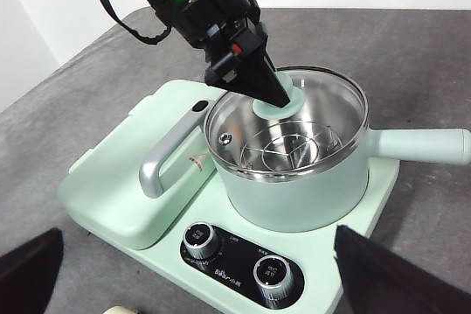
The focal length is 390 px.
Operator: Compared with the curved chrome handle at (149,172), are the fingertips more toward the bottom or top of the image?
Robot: Bottom.
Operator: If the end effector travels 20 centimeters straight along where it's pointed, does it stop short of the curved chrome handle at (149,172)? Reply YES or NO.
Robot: YES.
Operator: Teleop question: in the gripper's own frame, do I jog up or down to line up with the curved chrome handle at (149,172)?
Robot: Down.
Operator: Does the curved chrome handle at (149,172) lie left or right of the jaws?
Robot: left
